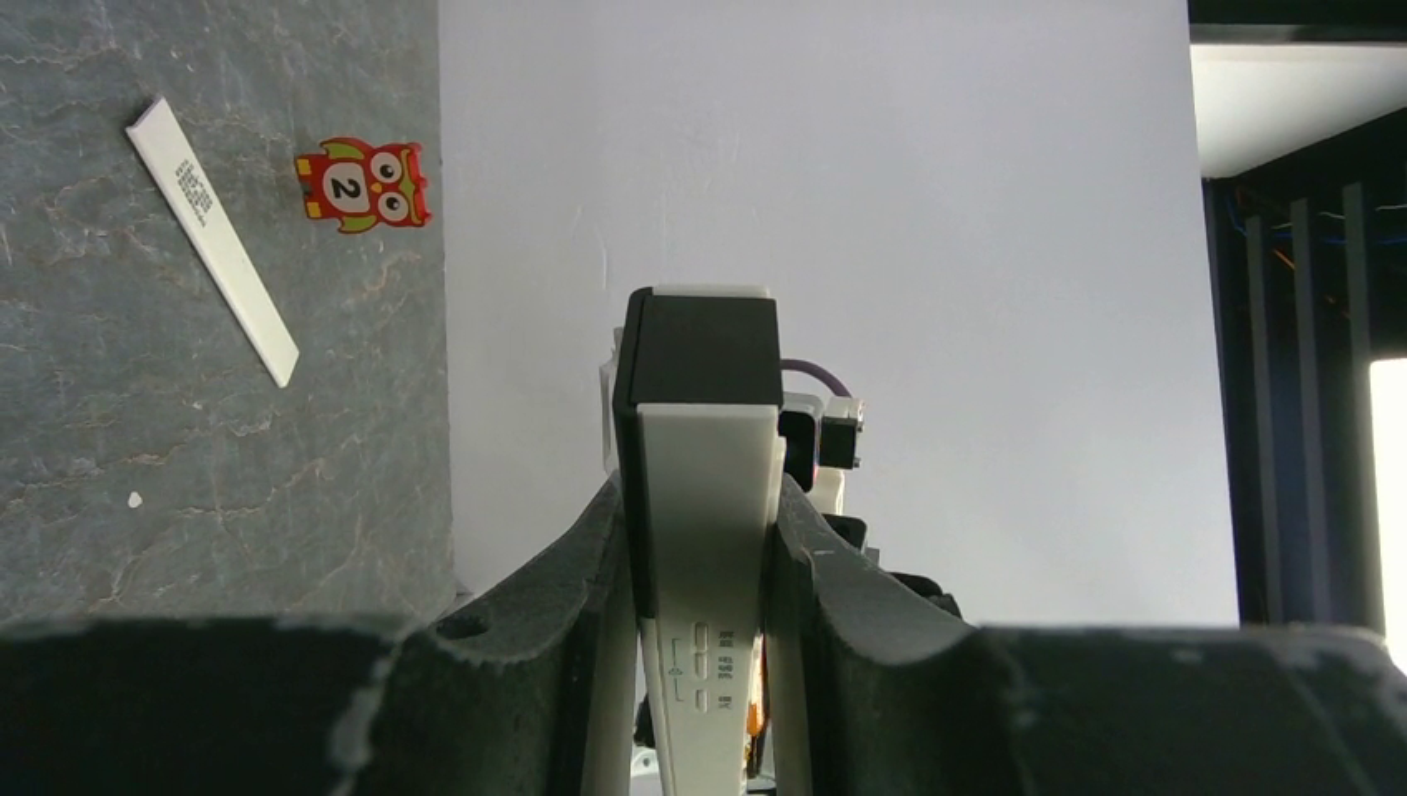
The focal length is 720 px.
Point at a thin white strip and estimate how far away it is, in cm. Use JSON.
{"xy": [158, 140], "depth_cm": 28.9}
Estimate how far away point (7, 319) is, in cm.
22.3
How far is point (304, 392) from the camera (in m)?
0.419
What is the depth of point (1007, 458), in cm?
86.5
